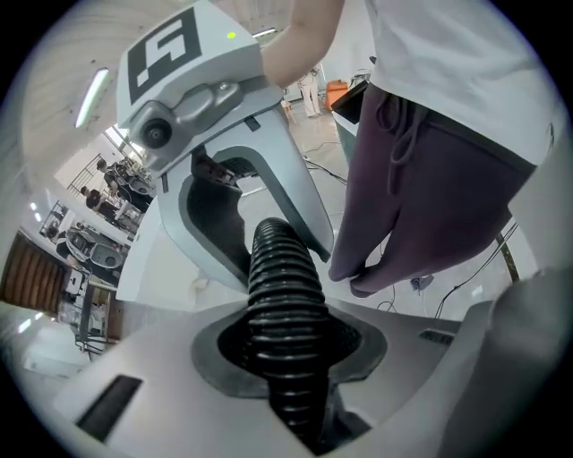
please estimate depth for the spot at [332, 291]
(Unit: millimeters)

About 858 mm

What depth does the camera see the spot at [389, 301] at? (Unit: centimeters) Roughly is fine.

About 69 cm

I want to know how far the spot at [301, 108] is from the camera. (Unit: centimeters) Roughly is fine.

About 298 cm

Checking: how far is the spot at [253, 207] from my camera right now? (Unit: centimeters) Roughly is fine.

About 150 cm

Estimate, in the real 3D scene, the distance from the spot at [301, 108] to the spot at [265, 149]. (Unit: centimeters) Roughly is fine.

About 442 cm

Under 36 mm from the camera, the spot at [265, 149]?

Nope

